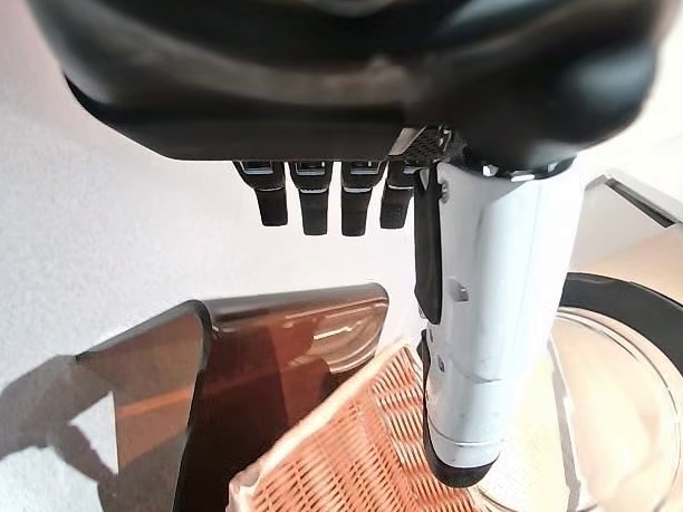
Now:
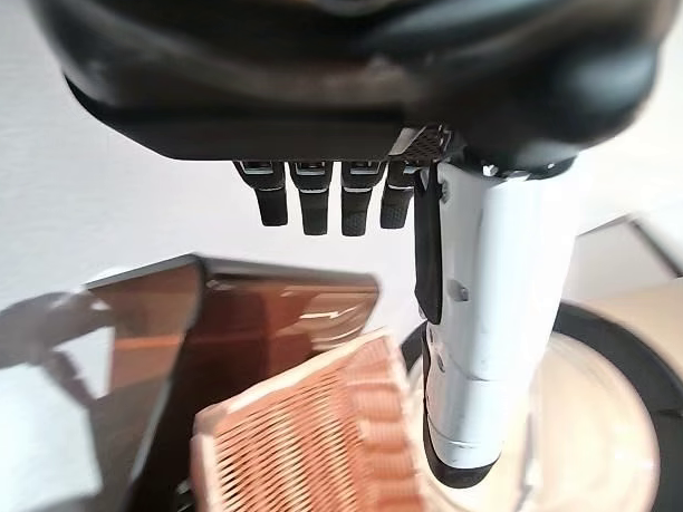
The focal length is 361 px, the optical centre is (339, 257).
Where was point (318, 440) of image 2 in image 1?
[358, 476]
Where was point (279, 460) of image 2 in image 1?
[321, 510]
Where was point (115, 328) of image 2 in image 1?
[118, 395]
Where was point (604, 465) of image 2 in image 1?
[652, 437]
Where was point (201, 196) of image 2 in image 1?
[184, 239]
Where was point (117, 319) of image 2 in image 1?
[119, 385]
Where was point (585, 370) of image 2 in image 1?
[611, 343]
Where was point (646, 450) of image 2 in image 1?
out of view
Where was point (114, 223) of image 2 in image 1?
[98, 285]
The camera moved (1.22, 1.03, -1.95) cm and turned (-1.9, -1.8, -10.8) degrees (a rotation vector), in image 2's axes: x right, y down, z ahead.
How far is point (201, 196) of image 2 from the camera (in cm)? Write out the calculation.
Match in image 1: (184, 239)
Lens distortion: small
Without the rotation = (184, 239) rotated by (1.9, 1.8, 10.8) degrees = (204, 200)
Disparity in y = 200 - 196 = 4 px, too small to triangulate
Estimated depth ≈ 70.7 cm
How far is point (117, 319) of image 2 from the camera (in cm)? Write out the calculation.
Match in image 1: (119, 385)
Lens distortion: small
Without the rotation = (119, 385) rotated by (1.9, 1.8, 10.8) degrees = (118, 328)
Disparity in y = 328 - 319 = 9 px, too small to triangulate
Estimated depth ≈ 54.5 cm
